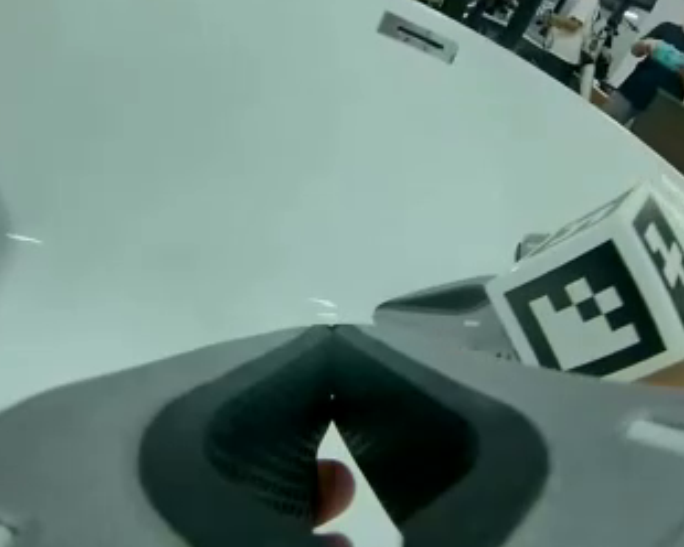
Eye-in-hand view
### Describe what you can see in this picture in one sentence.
A gripper with dark inner pads is seen over a glossy white surface, with a black-and-white marker cube to the right, a fingertip showing at the bottom, and people and equipment in the background at the top right.

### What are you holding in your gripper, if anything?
Your gripper doesn't appear to be holding any object.

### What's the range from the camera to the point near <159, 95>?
Around 33.2 centimetres.

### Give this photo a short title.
Gripper over a white table

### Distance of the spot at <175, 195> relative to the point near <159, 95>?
Around 14.3 centimetres.

